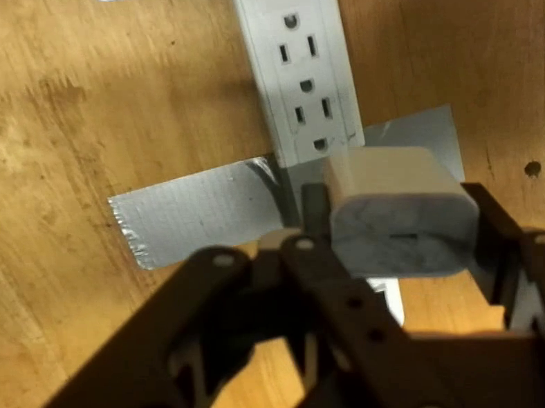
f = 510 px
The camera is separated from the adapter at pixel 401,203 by 143 mm.
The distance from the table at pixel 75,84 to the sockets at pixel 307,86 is 113 mm.
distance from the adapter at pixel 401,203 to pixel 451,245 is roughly 21 mm
